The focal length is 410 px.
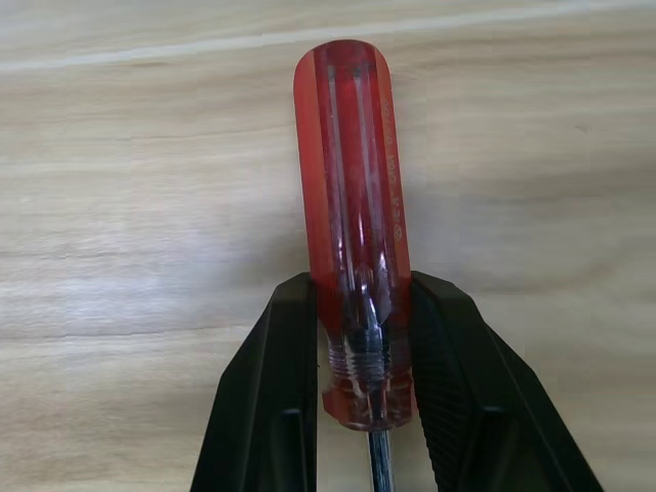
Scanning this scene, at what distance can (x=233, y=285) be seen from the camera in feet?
0.360

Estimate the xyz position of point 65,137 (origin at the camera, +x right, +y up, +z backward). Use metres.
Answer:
(-0.075, 0.032, -0.114)

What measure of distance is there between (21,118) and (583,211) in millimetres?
160

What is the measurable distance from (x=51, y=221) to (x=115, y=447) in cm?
6.5

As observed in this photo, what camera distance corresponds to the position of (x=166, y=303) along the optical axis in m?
0.111

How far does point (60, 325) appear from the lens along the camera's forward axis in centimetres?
11.2

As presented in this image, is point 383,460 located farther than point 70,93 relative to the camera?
No

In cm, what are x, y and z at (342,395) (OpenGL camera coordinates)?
(0.3, -3.3, -9.1)

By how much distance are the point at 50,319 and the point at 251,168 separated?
0.232ft

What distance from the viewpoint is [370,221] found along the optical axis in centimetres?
8.8

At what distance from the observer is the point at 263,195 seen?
110mm

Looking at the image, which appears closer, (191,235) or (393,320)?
(393,320)

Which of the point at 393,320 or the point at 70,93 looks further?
the point at 70,93

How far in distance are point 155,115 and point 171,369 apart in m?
0.071

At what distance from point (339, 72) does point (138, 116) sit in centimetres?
6.0

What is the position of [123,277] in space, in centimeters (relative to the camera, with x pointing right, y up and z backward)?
(-5.7, -0.8, -11.1)

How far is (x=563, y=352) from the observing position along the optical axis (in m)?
0.105

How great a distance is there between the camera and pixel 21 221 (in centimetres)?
11.4

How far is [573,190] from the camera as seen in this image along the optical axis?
0.349ft

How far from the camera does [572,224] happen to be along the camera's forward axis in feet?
0.348

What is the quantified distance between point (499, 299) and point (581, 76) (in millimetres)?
64
